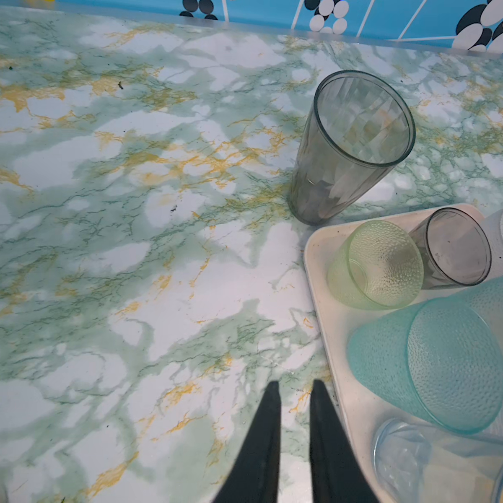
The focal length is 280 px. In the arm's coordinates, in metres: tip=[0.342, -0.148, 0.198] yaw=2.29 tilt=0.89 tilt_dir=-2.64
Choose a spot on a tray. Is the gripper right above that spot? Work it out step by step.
Tray: pixel (367, 411)
Where the gripper would land: (239, 373)
Gap right in the image ≈ 0.123 m
Gap up in the image ≈ -0.034 m
Image right, in the arm's axes = (cos(yaw), sin(yaw)) = (cos(2.29), sin(2.29)) = (-0.659, 0.752)
Image up, in the arm's axes = (-sin(yaw), cos(yaw)) = (-0.752, -0.659)
Move = gap right · image right + gap up · image up = 0.123 · (-0.659, 0.752) + (-0.034) · (-0.752, -0.659) = (-0.055, 0.115) m
Goal = tip + move = (0.342, -0.148) + (-0.055, 0.115) = (0.287, -0.033) m
Length of the move = √((-0.055)² + 0.115²) = 0.127 m
Lined up (within 0.02 m)? 0.127 ≥ 0.02, so no
